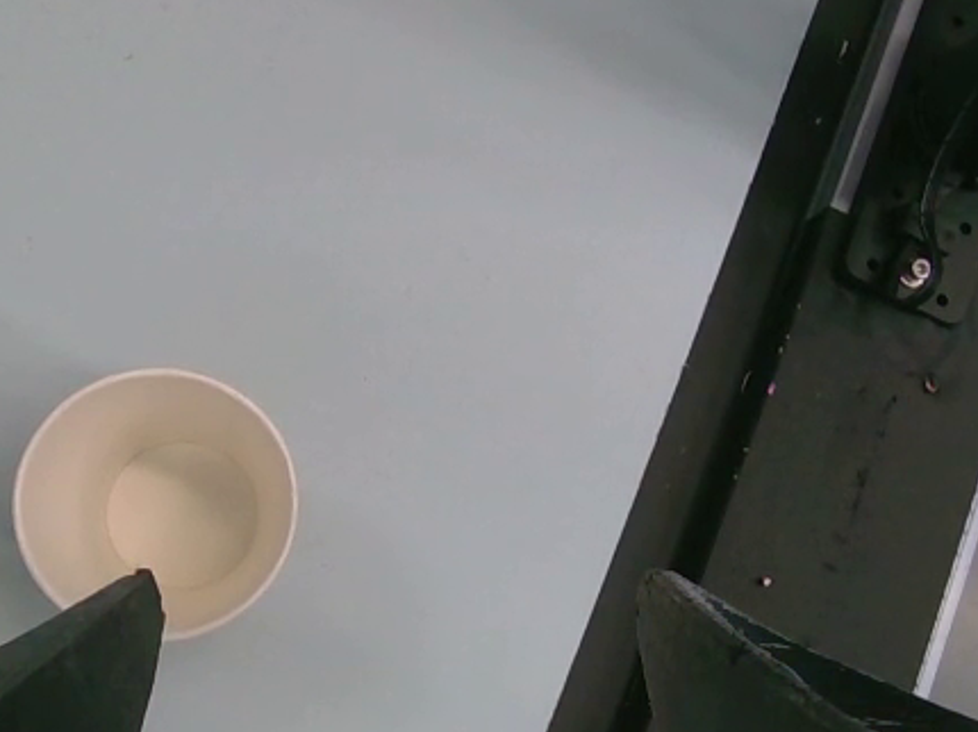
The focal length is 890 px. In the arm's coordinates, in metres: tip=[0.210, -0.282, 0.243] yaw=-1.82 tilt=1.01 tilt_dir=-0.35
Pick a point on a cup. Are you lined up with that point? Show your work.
Cup: pixel (158, 471)
Spot straight below the gripper: (318, 598)
Error right in the picture ≈ -0.068 m
Error up in the picture ≈ 0.053 m
Picture right, in the arm's axes = (cos(yaw), sin(yaw)) = (cos(-1.82), sin(-1.82)) = (-0.247, -0.969)
Picture up, in the arm's axes = (-sin(yaw), cos(yaw)) = (0.969, -0.247)
Move = error right × picture right + error up × picture up = -0.068 × (-0.247, -0.969) + 0.053 × (0.969, -0.247) = (0.068, 0.053) m
New position = tip + move = (0.210, -0.282) + (0.068, 0.053) = (0.278, -0.229) m
Distance to move = √(0.068² + 0.053²) = 0.086 m
Lined up (within 0.02 m)? 0.086 ≥ 0.02, so no
